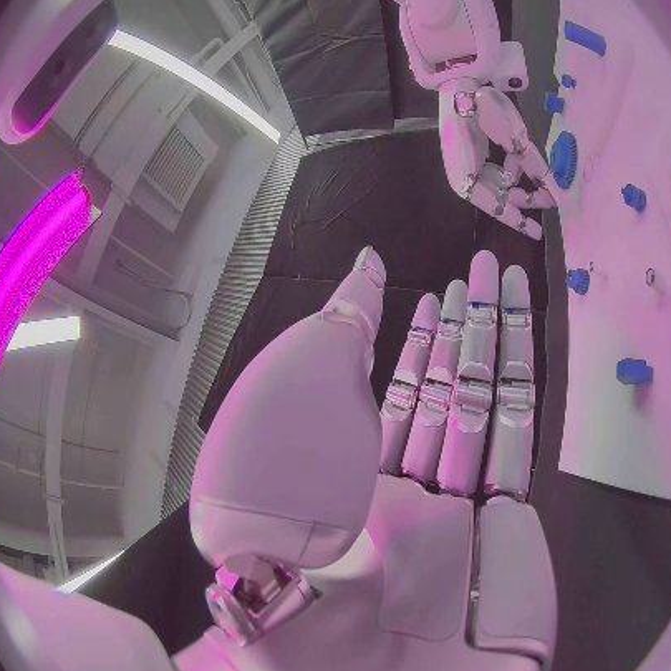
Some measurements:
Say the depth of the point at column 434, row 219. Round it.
approx. 80 centimeters
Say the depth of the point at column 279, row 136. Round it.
approx. 181 centimeters
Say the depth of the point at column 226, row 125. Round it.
approx. 191 centimeters
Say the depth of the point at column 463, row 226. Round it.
approx. 74 centimeters
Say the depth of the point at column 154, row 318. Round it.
approx. 178 centimeters
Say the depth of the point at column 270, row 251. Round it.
approx. 120 centimeters
